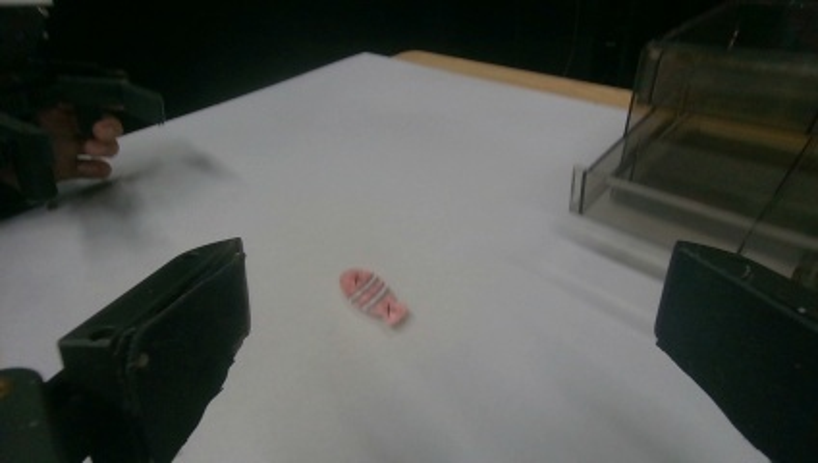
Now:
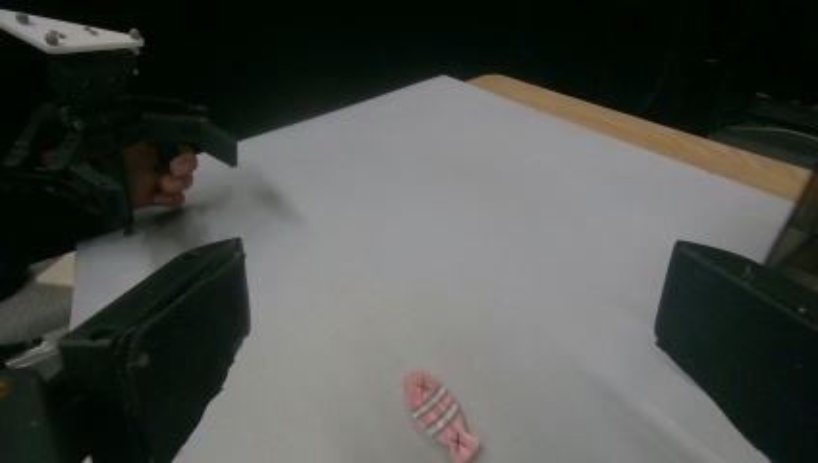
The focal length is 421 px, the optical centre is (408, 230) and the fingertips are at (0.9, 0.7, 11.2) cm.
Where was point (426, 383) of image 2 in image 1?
[360, 276]
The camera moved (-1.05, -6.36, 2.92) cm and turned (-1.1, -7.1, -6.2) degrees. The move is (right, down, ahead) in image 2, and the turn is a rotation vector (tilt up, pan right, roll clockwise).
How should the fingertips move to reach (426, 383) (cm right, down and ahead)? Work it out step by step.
In image 1: (360, 276)
Lens distortion: small
Without the rotation = (360, 276) rotated by (1.1, 7.1, 6.2) degrees = (408, 265)
Parallax in y = 265 - 383 = -118 px
Pixels from centre = 265 - 230 = 35 px
Depth = (focal length * move down - pixels from centre * move ahead) / parallax = (421 * (-6.36) - 35 * 2.92) / (-118) = (-2677.56 - 102.2) / (-118) = -2779.76 / (-118) = 23.6 cm
Right of the camera = (x - centre x) * depth / focal length = (426 - 408) * 23.6 / 421 = 1.0 cm
Down from the camera = (y - centre y) * depth / focal length = (383 - 230) * 23.6 / 421 = 8.6 cm
From the fingertips = (right, down, depth) - fingertips = (1.0, 8.6, 23.6) - (0.9, 0.7, 11.2) = (0.1, 7.9, 12.4) cm
Between the fingers? no
